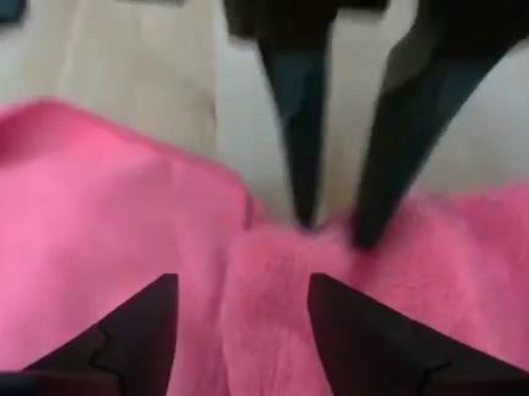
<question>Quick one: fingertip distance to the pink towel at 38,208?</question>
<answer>11.1 centimeters.</answer>
